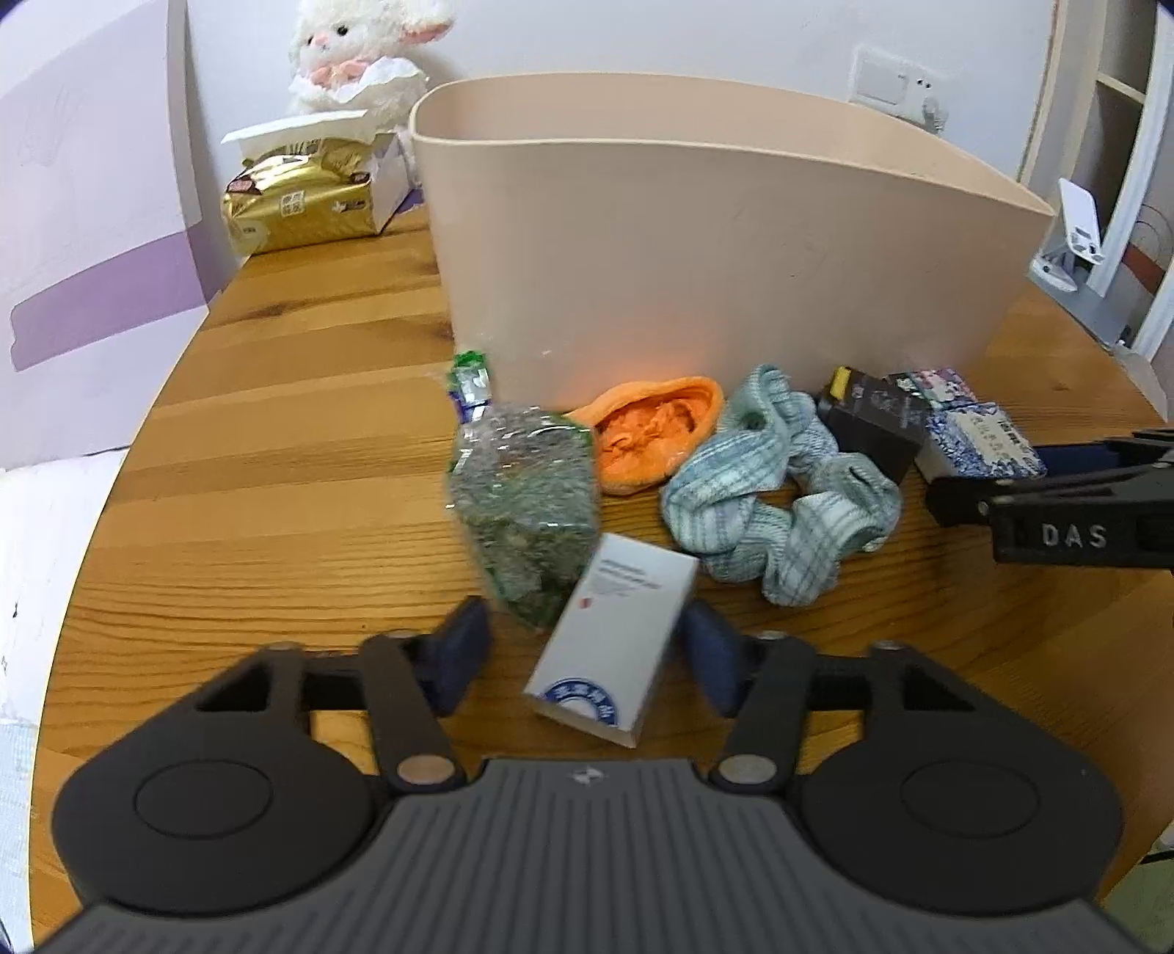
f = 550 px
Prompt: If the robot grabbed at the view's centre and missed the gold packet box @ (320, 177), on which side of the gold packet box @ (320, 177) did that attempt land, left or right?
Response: right

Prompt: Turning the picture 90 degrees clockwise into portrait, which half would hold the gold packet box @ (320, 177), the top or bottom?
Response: top

